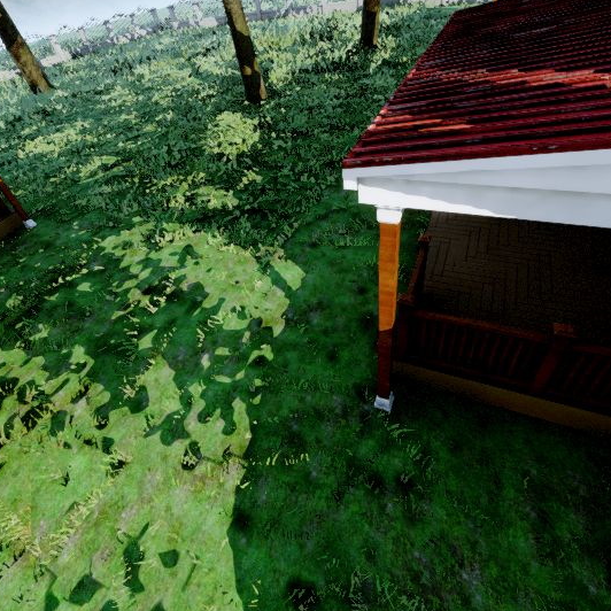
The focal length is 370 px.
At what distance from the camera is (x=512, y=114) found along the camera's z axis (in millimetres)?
2361

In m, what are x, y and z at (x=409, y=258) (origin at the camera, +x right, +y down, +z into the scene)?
(1.85, -0.86, 6.58)

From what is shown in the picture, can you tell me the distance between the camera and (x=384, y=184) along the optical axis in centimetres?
250

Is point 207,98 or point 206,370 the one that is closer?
point 206,370

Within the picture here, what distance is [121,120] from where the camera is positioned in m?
15.4

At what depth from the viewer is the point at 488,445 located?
422 cm

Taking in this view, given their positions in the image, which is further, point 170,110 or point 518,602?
point 170,110

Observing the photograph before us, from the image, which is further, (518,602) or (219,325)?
(219,325)

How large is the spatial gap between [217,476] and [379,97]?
528 inches

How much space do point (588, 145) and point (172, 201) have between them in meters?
8.88

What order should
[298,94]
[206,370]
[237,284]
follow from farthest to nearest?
[298,94]
[237,284]
[206,370]

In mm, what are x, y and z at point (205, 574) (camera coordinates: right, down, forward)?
(-974, 2579, 3703)

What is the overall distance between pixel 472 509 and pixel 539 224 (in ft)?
15.4

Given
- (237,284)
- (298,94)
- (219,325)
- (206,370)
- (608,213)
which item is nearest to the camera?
(608,213)

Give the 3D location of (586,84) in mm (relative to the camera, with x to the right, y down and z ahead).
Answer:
(1927, -1526, 2472)

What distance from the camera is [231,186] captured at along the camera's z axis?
31.1 ft

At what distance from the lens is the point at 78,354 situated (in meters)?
5.93

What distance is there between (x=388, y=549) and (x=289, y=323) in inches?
124

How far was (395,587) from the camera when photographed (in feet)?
11.4

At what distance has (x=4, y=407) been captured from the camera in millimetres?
5377

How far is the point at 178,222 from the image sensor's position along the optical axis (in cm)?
852

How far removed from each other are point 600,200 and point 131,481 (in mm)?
5108

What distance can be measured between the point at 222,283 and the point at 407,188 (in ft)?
15.9
